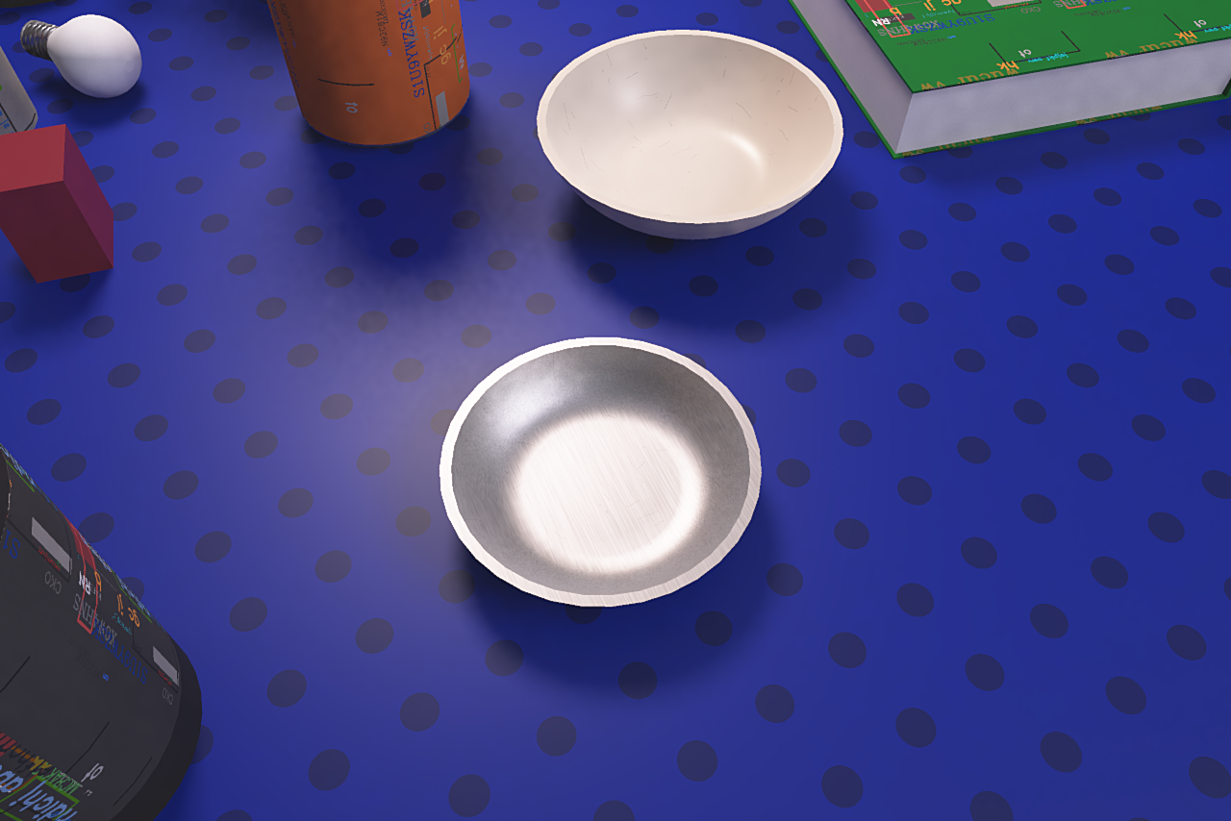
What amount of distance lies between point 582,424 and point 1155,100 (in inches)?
10.58

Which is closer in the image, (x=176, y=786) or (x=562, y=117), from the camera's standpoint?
(x=176, y=786)

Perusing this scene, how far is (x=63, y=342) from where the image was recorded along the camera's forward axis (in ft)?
1.034

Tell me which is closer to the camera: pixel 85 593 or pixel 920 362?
pixel 85 593

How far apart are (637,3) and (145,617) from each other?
32.6cm

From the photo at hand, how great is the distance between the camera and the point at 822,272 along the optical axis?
1.097ft

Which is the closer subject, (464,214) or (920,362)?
(920,362)

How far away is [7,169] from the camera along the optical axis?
307mm

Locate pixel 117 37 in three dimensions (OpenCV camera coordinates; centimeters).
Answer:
(-18.7, -14.0, 37.2)

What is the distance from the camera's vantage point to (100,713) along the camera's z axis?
0.647 ft

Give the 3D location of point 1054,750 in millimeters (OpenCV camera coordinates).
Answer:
(106, 82, 239)

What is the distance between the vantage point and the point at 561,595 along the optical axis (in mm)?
244

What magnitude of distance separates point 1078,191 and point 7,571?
34.8 centimetres

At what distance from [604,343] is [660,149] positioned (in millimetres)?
108

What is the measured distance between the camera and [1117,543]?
273mm

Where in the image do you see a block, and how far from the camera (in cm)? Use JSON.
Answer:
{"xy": [53, 205], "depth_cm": 31.0}

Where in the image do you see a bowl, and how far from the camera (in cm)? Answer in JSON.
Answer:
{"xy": [600, 471], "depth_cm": 28.2}

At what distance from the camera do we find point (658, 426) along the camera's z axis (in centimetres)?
29.1

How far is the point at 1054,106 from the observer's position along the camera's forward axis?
0.372 metres
